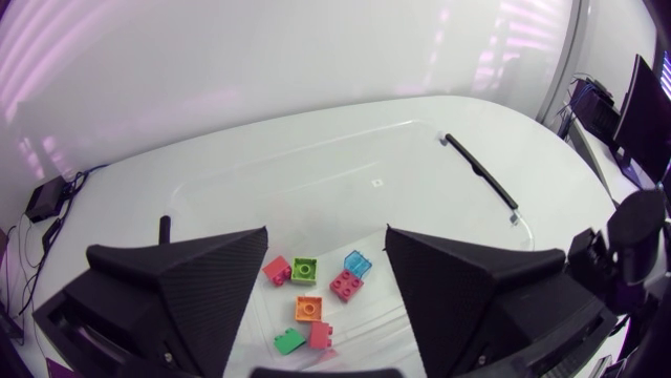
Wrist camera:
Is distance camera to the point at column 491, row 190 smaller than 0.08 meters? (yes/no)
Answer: no
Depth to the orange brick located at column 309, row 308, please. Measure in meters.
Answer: The camera is 0.255 meters from the orange brick located at column 309, row 308.
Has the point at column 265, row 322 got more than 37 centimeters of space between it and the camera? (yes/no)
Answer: no
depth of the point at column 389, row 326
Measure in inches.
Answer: 9.8 inches from the camera.
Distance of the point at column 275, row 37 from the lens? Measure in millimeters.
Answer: The depth is 443 millimeters.
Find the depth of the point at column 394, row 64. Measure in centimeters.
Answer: The camera is 57.1 centimeters from the point at column 394, row 64.
